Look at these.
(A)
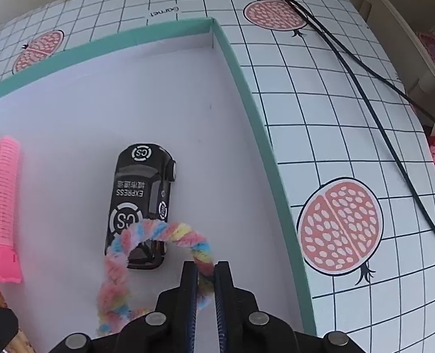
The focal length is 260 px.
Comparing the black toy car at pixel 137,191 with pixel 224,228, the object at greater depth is pixel 224,228.
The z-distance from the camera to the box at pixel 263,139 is 143 mm.
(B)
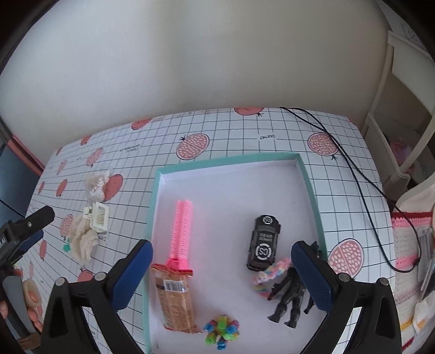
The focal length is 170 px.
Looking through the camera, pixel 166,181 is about 282 mm away.
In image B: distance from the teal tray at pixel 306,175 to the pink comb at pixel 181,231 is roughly 190 mm
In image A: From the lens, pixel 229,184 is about 159 mm away.
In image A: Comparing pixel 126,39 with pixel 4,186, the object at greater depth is pixel 126,39.
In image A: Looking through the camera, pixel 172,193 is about 156 mm away.
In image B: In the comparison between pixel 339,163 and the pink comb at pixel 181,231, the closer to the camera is the pink comb at pixel 181,231.
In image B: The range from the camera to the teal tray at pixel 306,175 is 220 mm.
